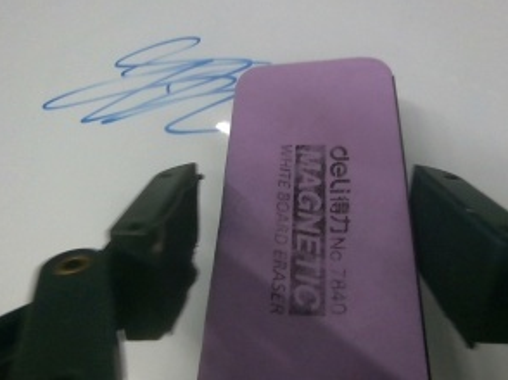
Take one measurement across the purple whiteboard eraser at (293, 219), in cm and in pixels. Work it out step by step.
Physical size ≈ 4.2 cm
Opposite edges: (222, 219), (408, 219)
Size in pixels = 408 - 222 = 186 px
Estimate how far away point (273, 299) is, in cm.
7.9
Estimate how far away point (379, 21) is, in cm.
16.3
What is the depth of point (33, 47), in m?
0.201
